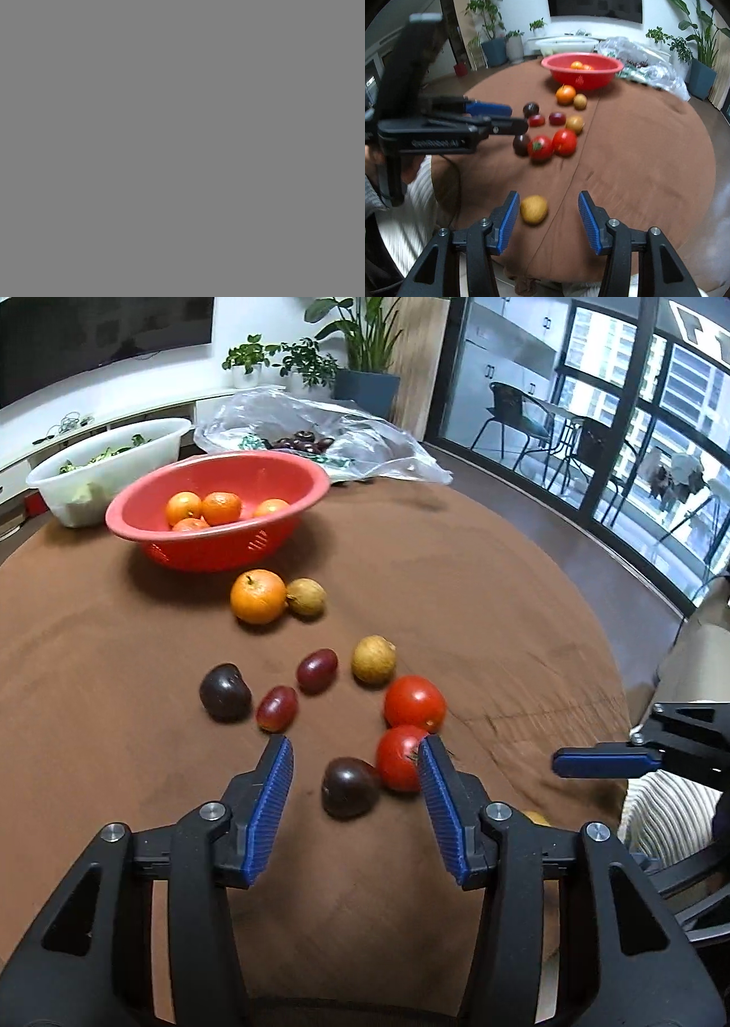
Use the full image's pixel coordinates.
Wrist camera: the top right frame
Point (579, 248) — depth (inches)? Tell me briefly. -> The z-distance from the camera to point (579, 248) is 4.4 inches.
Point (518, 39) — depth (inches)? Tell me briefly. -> The z-distance from the camera to point (518, 39) is 76.3 inches.
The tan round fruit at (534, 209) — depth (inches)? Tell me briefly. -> The z-distance from the camera to the tan round fruit at (534, 209) is 5.0 inches.
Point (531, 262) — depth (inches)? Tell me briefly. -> The z-distance from the camera to point (531, 262) is 4.2 inches.
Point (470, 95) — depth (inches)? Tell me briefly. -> The z-distance from the camera to point (470, 95) is 15.2 inches.
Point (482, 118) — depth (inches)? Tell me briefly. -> The z-distance from the camera to point (482, 118) is 4.5 inches.
